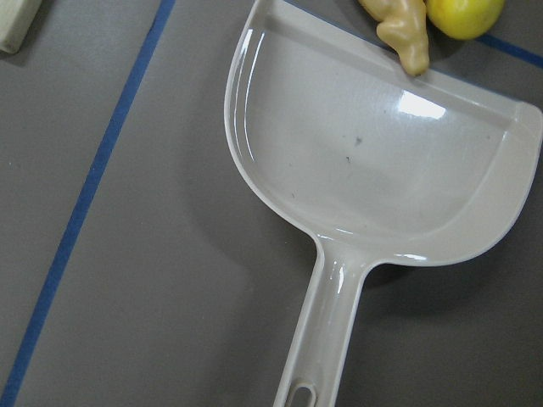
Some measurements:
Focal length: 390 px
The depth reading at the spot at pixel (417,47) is 29.7 cm.
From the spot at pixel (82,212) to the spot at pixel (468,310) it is 29.7 cm.
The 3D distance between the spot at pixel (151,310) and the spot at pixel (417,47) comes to 27.6 cm.
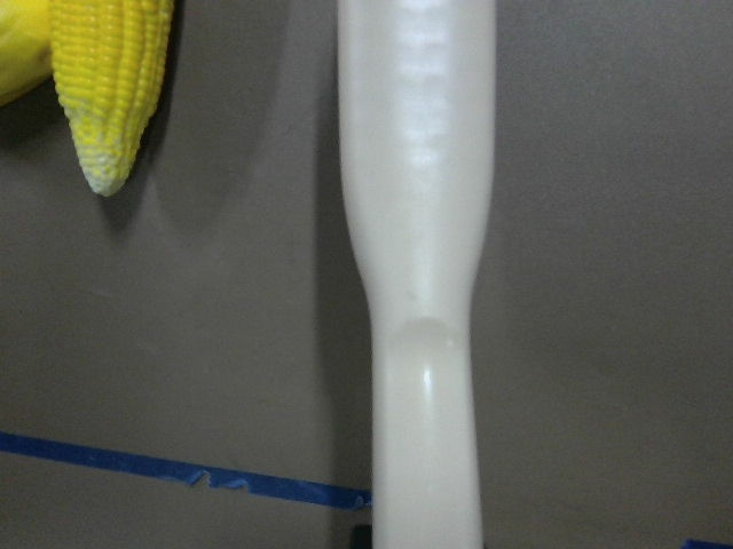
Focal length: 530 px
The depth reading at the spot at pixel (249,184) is 23.9 cm.
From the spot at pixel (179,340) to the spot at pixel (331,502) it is 10.3 cm.
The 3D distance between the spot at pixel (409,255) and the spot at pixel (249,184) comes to 11.3 cm.
